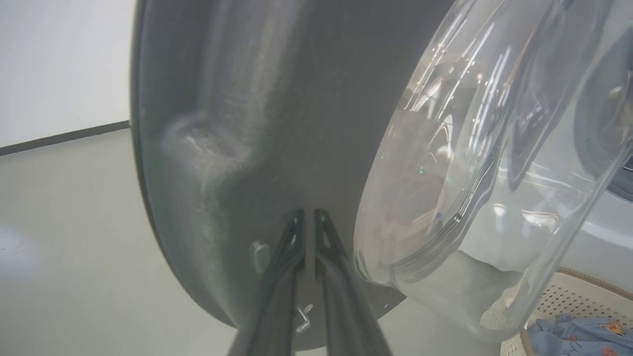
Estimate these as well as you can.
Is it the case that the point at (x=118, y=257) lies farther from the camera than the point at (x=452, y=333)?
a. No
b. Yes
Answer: b
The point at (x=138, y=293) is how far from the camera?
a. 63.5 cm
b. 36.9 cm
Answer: a
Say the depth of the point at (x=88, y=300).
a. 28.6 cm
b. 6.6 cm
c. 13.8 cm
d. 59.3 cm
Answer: d
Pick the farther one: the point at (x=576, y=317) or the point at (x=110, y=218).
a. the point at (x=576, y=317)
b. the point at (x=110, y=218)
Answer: b
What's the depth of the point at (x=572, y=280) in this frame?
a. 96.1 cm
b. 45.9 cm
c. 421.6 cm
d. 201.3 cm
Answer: b
